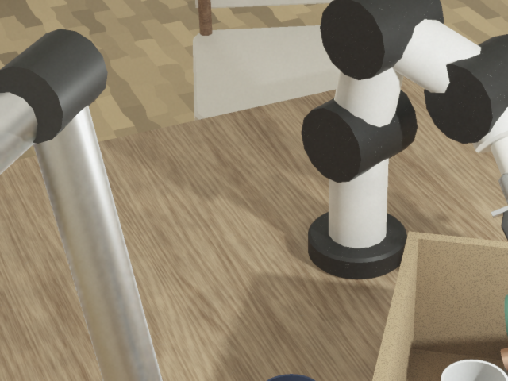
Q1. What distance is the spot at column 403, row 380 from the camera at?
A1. 5.0 feet

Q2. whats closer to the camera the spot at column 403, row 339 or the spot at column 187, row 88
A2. The spot at column 403, row 339

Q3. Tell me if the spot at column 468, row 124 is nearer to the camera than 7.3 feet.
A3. Yes

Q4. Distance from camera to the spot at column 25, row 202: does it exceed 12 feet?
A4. No

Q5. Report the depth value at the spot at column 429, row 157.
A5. 6.7 feet

